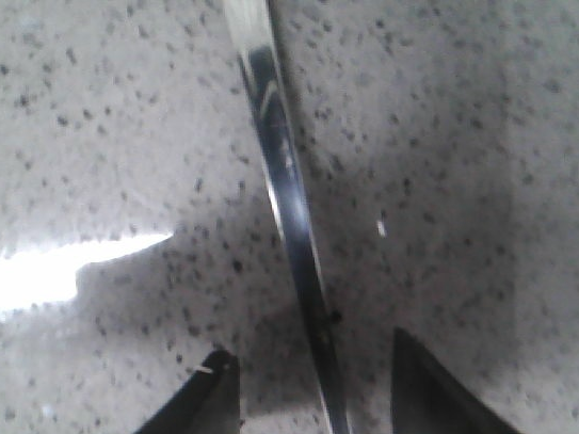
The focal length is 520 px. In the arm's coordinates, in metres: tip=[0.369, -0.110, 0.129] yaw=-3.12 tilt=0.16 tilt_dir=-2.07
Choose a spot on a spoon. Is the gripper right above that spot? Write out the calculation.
Spoon: pixel (250, 23)
Where the gripper would land: (317, 359)
Gap right in the picture ≈ -0.012 m
Gap up in the picture ≈ 0.078 m
Picture right, in the arm's axes = (cos(yaw), sin(yaw)) = (cos(-3.12), sin(-3.12)) = (-1.000, -0.022)
Picture up, in the arm's axes = (-sin(yaw), cos(yaw)) = (0.022, -1.000)
Move = gap right × picture right + gap up × picture up = -0.012 × (-1.000, -0.022) + 0.078 × (0.022, -1.000) = (0.014, -0.078) m
Target = tip + move = (0.369, -0.110) + (0.014, -0.078) = (0.383, -0.188) m
Length of the move = √(0.014² + (-0.078)²) = 0.079 m
Lined up (within 0.02 m)? 0.079 ≥ 0.02, so no
